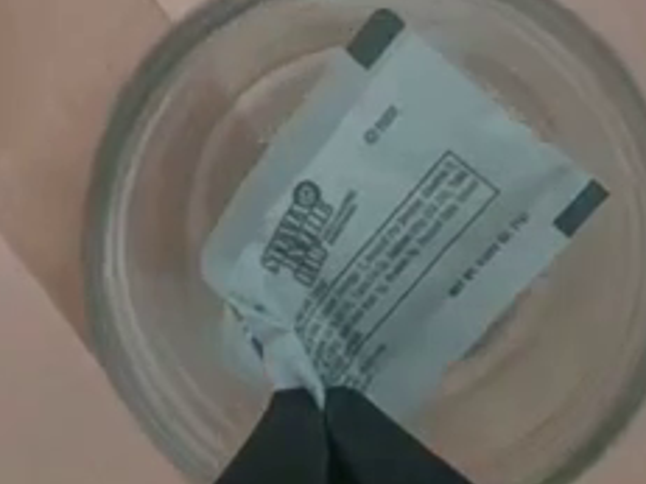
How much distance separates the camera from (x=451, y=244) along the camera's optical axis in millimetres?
109

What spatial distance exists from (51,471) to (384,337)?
85mm

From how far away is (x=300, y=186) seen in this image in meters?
0.111

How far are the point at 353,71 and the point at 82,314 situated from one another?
0.077m

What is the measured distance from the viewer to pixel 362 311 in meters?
0.111

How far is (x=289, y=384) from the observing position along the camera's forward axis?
10.5 cm

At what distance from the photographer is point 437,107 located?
10.7cm

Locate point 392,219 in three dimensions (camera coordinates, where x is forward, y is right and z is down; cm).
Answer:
(10.9, 0.8, -0.3)

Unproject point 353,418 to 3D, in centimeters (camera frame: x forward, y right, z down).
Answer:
(9.3, 0.3, 1.8)

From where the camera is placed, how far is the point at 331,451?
8.6 cm

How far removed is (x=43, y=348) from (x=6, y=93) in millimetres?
47

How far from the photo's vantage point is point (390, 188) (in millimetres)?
109

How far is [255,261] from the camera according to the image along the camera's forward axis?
0.365ft
